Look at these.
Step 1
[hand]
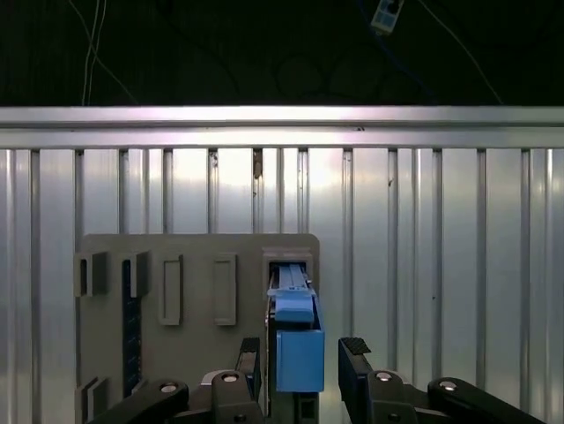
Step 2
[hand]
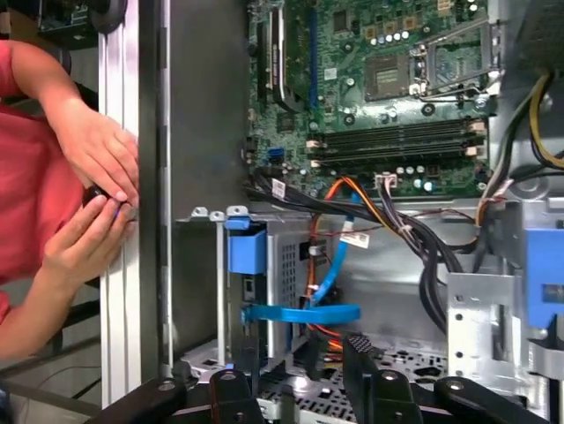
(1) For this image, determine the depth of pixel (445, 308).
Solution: Pixel (445, 308) has a depth from the camera of 227 millimetres.
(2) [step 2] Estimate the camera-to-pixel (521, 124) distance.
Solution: In camera coordinates, pixel (521, 124) has a depth of 295 millimetres.
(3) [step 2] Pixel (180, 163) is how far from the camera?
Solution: Pixel (180, 163) lies at roughly 283 millimetres from the camera.
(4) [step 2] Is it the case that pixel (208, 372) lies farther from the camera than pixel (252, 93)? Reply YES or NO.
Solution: NO
